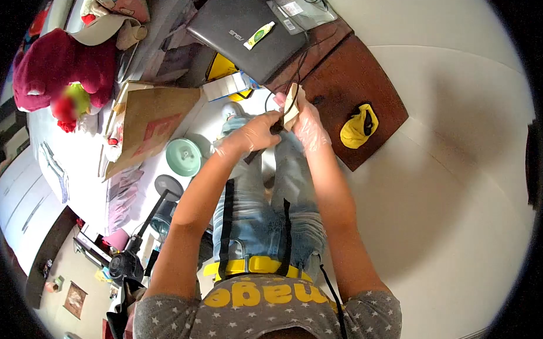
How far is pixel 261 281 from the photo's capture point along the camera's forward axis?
0.812ft

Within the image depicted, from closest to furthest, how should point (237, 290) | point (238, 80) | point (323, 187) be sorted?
point (237, 290) < point (323, 187) < point (238, 80)

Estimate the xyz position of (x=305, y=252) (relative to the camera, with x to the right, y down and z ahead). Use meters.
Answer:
(0.093, 0.224, 0.440)

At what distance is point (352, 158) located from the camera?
705 mm

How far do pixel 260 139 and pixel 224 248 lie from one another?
0.30 metres

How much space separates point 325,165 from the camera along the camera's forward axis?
370 millimetres

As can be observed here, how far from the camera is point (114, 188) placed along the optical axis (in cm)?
100.3

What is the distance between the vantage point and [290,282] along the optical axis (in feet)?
0.80

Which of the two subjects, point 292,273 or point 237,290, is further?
point 292,273

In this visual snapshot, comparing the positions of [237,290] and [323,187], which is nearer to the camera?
[237,290]

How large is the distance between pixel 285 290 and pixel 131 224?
2.44 m

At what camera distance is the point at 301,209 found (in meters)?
0.57

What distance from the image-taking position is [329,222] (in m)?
0.36

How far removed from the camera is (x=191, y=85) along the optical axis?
84.5 centimetres

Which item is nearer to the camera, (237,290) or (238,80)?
(237,290)

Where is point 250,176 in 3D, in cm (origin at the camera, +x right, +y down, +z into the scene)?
(-7.6, 2.6, 65.7)

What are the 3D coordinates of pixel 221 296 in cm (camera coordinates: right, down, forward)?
(-6.9, 18.2, 20.3)

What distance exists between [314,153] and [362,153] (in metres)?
0.42

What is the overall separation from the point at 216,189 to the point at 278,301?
22.7cm

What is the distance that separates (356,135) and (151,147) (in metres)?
1.12

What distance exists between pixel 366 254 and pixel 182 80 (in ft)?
3.32

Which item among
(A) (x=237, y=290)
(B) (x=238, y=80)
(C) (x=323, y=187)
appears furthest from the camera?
(B) (x=238, y=80)

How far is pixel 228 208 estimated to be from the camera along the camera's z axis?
0.54 m
